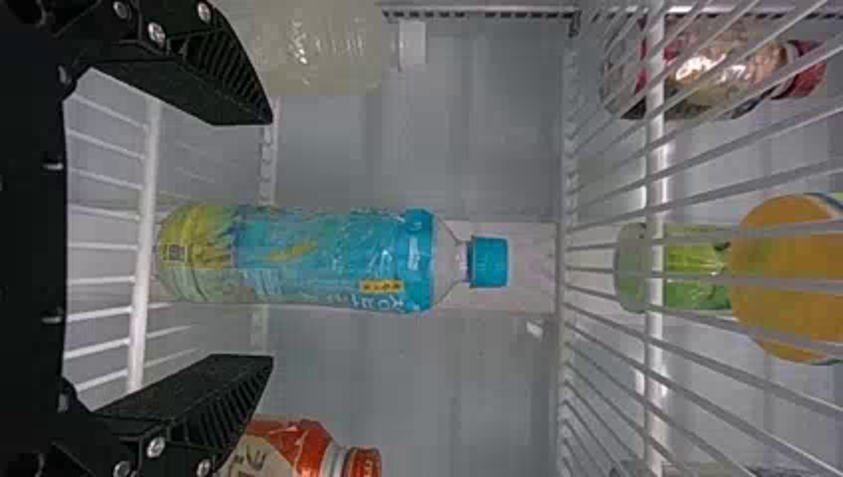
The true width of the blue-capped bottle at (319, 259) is 5 cm.
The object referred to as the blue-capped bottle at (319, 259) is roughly 20 cm long.
